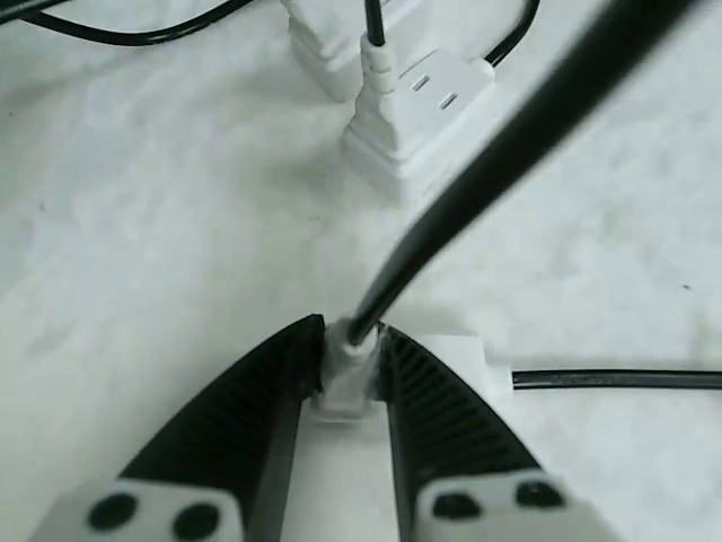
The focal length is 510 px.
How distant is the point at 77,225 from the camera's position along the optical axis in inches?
7.30

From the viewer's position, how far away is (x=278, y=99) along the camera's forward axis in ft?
0.64

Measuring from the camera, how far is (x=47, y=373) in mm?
167

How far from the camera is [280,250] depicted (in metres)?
0.17

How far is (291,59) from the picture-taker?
0.656 ft

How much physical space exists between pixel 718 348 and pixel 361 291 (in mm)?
104

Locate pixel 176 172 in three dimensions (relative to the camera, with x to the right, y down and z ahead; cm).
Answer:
(-6.5, -3.3, 18.8)

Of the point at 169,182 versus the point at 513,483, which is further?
the point at 169,182

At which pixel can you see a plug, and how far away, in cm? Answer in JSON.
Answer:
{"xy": [344, 370], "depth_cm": 12.4}

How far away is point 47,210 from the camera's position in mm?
189

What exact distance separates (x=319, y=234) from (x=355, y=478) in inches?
3.02

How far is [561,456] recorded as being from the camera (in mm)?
142

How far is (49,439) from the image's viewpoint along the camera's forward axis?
15.9 cm

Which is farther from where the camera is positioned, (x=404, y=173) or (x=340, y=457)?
(x=404, y=173)

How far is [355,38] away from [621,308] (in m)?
0.12

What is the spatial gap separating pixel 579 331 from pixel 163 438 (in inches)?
4.65

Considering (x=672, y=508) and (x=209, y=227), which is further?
(x=209, y=227)

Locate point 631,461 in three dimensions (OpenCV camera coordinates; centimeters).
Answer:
(7.5, 5.4, 14.0)
